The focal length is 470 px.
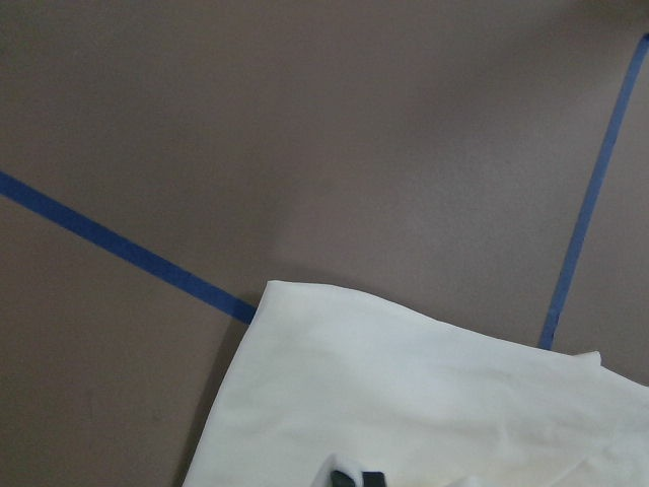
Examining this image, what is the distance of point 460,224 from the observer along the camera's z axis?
308mm

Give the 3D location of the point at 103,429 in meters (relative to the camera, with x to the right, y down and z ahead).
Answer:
(-0.110, 0.092, 0.235)

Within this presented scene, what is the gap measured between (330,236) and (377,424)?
109mm

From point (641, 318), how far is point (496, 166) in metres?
0.150

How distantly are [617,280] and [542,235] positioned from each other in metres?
0.066

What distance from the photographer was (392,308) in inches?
10.83

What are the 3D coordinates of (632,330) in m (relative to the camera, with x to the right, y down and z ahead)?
(0.215, 0.059, 0.328)

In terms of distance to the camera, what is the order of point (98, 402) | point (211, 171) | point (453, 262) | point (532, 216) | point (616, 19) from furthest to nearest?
1. point (616, 19)
2. point (532, 216)
3. point (453, 262)
4. point (211, 171)
5. point (98, 402)

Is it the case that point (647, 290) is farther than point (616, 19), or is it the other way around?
point (616, 19)

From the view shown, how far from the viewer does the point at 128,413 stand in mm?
239

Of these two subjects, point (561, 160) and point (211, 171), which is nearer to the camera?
point (211, 171)

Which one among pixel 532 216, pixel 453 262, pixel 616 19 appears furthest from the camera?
pixel 616 19

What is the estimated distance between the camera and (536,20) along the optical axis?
1.169ft

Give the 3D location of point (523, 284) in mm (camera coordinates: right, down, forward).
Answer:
(132, 26, 311)

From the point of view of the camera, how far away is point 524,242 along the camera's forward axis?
12.52 inches

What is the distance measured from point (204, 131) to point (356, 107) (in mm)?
98

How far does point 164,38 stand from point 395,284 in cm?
20.2

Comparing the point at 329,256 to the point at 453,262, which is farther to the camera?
the point at 453,262

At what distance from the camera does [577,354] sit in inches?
11.86

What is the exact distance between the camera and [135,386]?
24.2 centimetres

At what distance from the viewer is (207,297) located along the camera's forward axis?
0.849 ft

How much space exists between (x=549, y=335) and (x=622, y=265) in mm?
84

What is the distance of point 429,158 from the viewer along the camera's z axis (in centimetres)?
31.1
